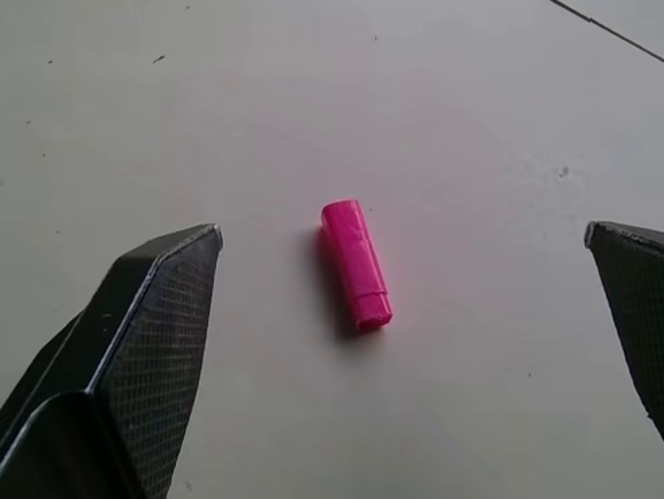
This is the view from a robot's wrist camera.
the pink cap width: 1 centimeter.
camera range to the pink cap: 14 centimeters.
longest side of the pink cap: 4 centimeters.
